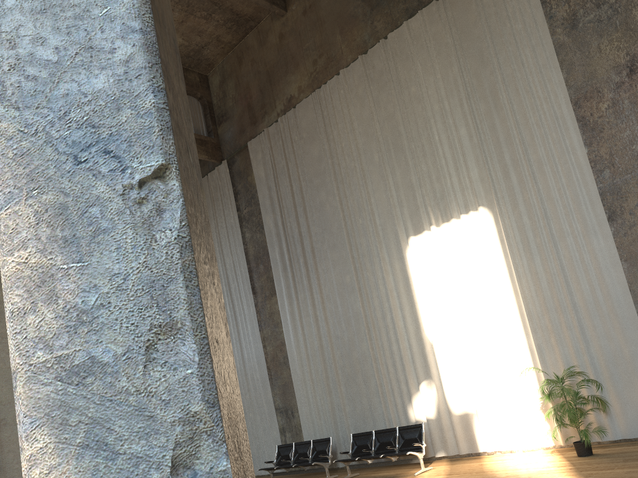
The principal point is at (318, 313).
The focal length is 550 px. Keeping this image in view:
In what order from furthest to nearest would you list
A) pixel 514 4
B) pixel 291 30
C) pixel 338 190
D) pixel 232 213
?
pixel 232 213 > pixel 291 30 > pixel 338 190 > pixel 514 4

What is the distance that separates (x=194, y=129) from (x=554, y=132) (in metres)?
10.1

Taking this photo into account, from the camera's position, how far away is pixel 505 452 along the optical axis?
995 centimetres

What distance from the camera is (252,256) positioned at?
1479 cm

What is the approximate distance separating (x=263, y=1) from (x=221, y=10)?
1.23 m

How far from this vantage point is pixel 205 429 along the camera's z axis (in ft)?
2.90

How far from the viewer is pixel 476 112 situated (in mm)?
10077

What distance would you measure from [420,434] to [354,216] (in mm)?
4889

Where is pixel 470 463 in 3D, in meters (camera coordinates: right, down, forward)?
(2.65, 2.65, 9.61)

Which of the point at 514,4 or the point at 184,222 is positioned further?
the point at 514,4

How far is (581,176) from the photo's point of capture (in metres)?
8.83

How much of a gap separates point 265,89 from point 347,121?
10.9ft

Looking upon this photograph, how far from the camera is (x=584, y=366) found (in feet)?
29.0

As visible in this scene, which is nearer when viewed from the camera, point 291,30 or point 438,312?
point 438,312

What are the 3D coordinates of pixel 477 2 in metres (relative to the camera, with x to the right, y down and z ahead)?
(2.90, -5.68, 10.02)

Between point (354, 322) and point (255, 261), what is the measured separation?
3.93 m

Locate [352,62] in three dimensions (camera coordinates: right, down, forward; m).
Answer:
(0.75, -5.54, 12.10)

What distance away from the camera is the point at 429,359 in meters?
10.8

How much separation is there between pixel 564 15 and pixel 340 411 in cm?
872

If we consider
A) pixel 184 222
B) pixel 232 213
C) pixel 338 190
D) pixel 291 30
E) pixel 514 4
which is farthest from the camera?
pixel 232 213

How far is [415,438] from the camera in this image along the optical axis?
10.1 meters

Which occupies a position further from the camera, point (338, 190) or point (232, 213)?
point (232, 213)

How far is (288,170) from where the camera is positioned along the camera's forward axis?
13.5 meters
